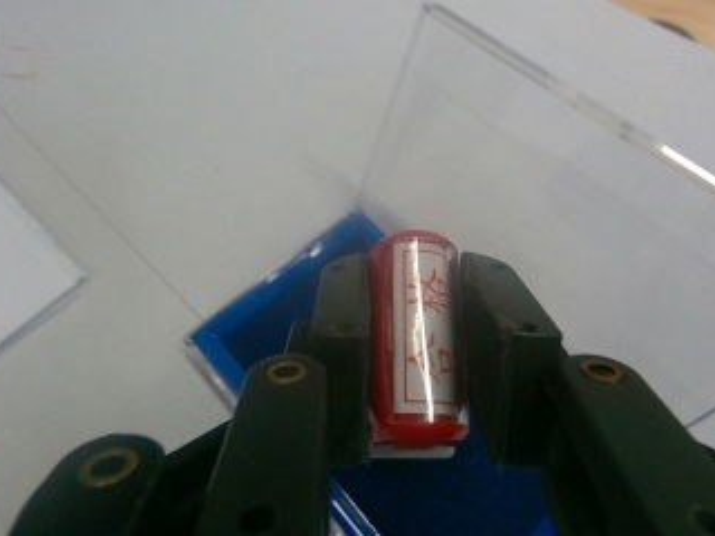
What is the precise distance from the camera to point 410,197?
0.738 feet

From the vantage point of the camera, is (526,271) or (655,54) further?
(655,54)

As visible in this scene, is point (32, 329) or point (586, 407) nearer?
point (586, 407)

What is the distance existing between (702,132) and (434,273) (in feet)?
0.759

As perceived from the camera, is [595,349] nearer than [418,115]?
Yes

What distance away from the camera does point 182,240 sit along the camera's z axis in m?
0.217

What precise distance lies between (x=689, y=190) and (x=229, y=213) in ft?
0.709

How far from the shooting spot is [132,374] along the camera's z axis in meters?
0.188

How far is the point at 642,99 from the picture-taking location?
0.830ft

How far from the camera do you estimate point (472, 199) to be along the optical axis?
22.4 cm

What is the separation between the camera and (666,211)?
8.64 inches

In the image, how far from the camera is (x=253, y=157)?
238mm

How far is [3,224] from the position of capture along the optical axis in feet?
0.721

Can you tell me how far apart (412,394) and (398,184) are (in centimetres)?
15.9

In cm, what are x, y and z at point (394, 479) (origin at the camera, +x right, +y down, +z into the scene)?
(1.2, 6.7, 15.4)

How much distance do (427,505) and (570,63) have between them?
24.2cm

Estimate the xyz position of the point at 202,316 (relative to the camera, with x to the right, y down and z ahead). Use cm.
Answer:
(-6.3, 2.0, 19.9)
